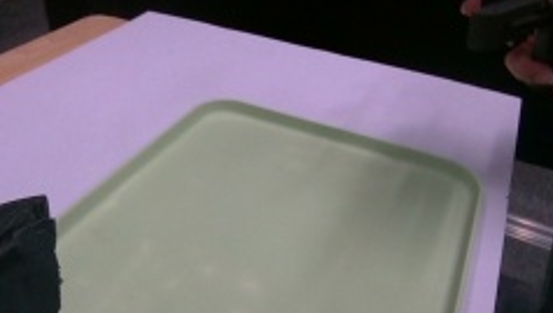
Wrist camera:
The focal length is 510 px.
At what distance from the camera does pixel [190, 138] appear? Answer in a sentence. Its depth is about 46.2 cm.
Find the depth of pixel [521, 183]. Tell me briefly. Estimated at 146.7 cm.
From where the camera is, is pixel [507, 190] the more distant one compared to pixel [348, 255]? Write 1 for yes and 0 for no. 1
